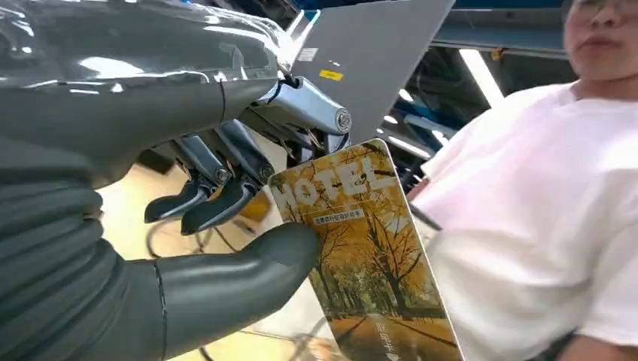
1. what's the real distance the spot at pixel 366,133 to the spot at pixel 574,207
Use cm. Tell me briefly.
32.2 cm or so.
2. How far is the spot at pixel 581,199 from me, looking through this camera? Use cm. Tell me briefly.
About 46.5 cm from the camera.
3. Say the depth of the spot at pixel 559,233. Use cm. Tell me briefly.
47.4 cm or so.
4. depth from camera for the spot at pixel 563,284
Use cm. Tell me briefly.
Close to 46.3 cm.
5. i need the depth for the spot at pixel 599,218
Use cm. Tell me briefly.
About 44.8 cm from the camera.
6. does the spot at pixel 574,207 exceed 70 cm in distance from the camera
Nope.
